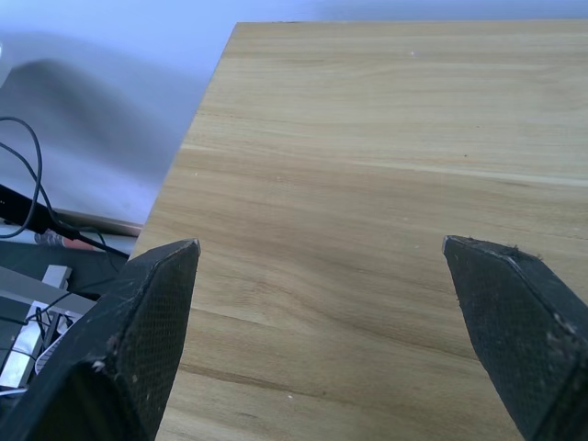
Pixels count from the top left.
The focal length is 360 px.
- The point at (235, 256) is how far from the camera? No need to be exact. Answer in a sentence.
- From the viewpoint of this photo, the point at (235, 256) is 0.17 m away.
- quick q: the point at (207, 182) under 0.09 m from the cam?
- No
- Work out how far the point at (513, 85) is from the camera's viewpoint. No need to be exact. Answer in a sentence.
- The distance from the camera to the point at (513, 85) is 0.19 m.
- At what distance from the camera does the point at (342, 415) appear? No need to be exact. Answer in a sentence.
- Looking through the camera, the point at (342, 415) is about 0.12 m away.
- I want to know how far the point at (463, 70) is from the camera. No need to be exact. Answer in a sentence.
- The point at (463, 70) lies at roughly 0.21 m from the camera.
- Say whether the point at (278, 66) is located less than 0.12 m from the camera that shot this.
- No
